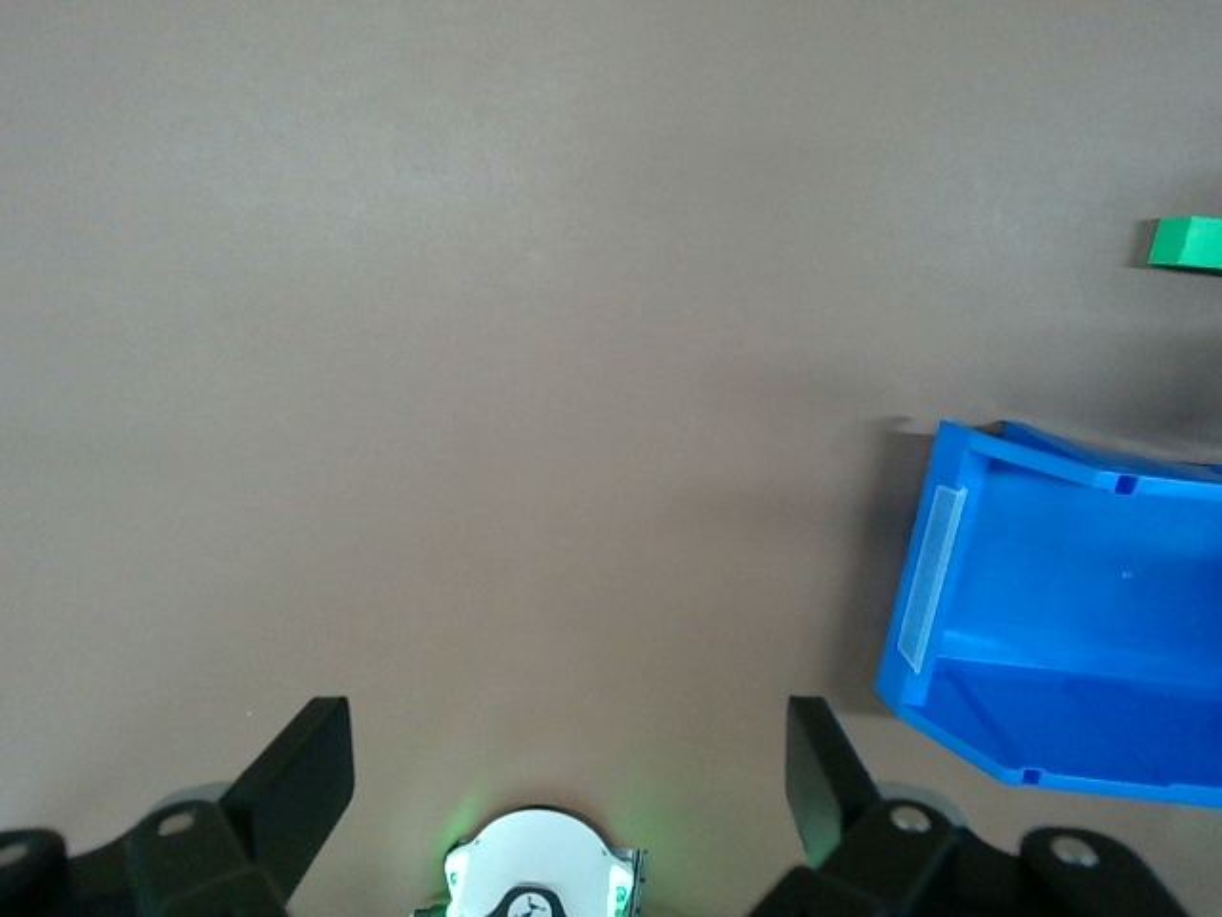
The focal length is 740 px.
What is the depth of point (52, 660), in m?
0.709
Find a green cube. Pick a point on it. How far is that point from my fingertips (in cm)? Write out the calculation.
Where the fingertips would meet: at (570, 746), depth ≈ 16.4 cm
Green cube: at (1184, 241), depth ≈ 55.0 cm
Forward = object depth - fingertip depth = 55.0 - 16.4 = 38.6 cm
Right of the fingertips ≈ 43.6 cm
Down from the fingertips ≈ -23.1 cm
Straight-line distance = √(forward² + right² + down²) = √(38.6² + 43.6² + (-23.1)²) = 62.6 cm
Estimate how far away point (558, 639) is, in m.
0.684
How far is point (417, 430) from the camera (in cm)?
63.5
